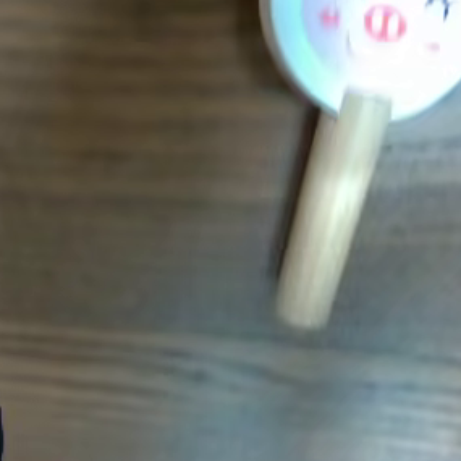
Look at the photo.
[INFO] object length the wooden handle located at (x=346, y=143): 0.057 metres
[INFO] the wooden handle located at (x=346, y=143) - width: 0.014 metres
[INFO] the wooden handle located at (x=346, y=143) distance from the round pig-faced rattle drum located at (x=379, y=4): 0.029 metres
